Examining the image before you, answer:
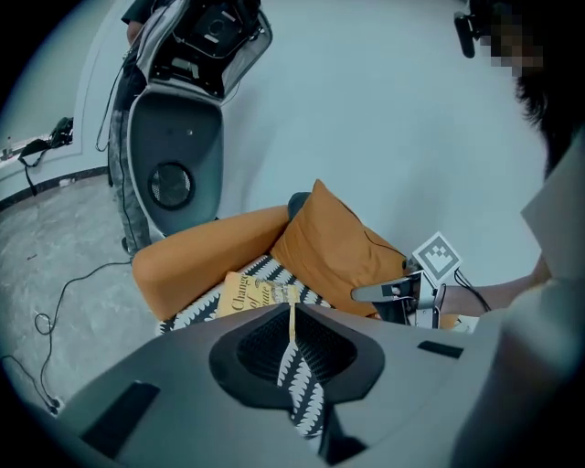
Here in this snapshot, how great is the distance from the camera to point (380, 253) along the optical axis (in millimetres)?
432

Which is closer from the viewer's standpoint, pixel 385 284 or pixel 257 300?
pixel 385 284

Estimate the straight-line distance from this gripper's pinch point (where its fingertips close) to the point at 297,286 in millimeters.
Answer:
431

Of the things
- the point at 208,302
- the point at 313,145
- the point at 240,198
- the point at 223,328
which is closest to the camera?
the point at 223,328

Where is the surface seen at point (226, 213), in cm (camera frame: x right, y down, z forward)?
(-48.7, -17.1, 95.2)

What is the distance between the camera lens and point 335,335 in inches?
2.53

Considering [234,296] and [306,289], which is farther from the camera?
[306,289]

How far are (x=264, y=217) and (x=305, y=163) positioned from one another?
1.113 ft

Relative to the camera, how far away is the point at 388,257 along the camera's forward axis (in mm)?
424

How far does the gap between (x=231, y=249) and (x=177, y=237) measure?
0.137 meters

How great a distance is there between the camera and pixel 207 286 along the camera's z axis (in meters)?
0.339

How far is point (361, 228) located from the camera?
0.456m

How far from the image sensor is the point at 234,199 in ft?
2.857

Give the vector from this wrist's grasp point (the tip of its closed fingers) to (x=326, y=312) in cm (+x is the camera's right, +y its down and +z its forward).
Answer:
(1.6, 0.0, -2.1)

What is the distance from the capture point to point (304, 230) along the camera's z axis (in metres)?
0.473

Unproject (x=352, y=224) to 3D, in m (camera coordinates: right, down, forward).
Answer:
(0.204, -0.042, 0.449)

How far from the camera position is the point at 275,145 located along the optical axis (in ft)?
2.089

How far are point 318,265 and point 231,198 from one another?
0.747m

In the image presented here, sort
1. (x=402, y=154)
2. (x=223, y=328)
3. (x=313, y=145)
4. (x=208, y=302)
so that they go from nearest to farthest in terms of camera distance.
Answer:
(x=223, y=328)
(x=208, y=302)
(x=402, y=154)
(x=313, y=145)

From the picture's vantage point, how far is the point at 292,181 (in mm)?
658

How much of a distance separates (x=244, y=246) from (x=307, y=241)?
209 mm

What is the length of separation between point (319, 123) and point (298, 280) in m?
0.693

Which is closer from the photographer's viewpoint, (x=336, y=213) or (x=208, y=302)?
(x=208, y=302)

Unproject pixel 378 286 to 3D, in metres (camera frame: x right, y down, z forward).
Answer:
(0.140, 0.081, 0.197)

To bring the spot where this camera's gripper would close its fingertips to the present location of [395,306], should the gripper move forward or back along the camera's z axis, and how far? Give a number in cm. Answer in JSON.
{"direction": "forward", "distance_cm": 7.7}

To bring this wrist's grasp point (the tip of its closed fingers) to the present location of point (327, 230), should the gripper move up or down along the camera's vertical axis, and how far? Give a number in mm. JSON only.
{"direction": "up", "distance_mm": 72}

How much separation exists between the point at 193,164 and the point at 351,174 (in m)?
0.619
